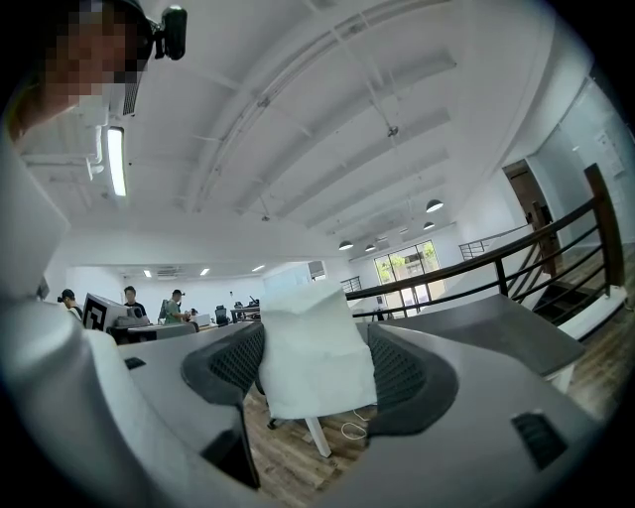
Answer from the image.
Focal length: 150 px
From where the picture was taken, the spot at x=400, y=215 is about 6.73m away.
A string stretched from the spot at x=184, y=245 to the spot at x=313, y=161 would measure 3.73m.
Along the camera's viewing axis, the spot at x=313, y=161 is 3.20m out.
The spot at x=371, y=218 lies at roughly 6.72m from the camera.
The image puts the spot at x=253, y=180 at a depth of 3.09m.
Between the spot at x=184, y=245 and the spot at x=282, y=222, the object deeper in the scene is the spot at x=282, y=222.
The spot at x=412, y=192 sits 5.09m from the camera.
